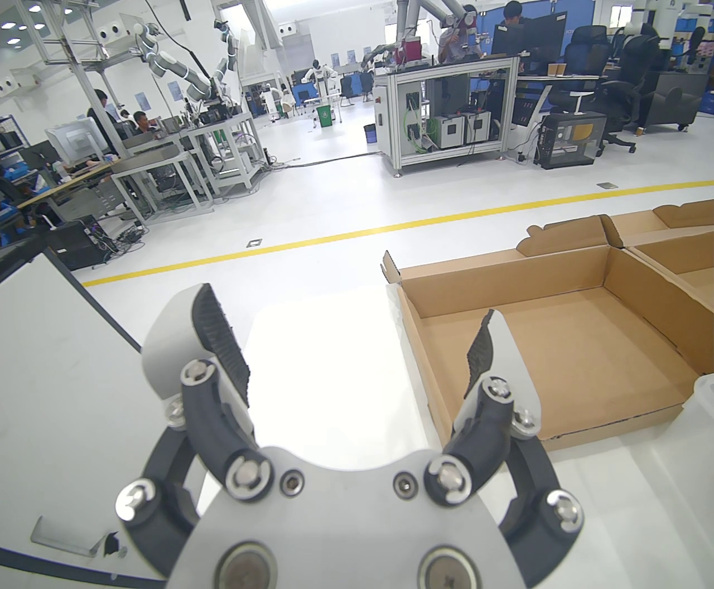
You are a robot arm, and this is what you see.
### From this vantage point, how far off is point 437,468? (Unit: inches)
About 2.2 in from the camera.

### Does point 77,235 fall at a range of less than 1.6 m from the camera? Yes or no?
No

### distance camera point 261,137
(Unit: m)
That's 5.350 m.

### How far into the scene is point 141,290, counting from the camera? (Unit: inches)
81.3 in from the camera.

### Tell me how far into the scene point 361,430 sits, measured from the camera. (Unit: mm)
That's 298 mm.

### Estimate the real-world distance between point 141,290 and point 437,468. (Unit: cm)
Straight line: 261.5 cm.

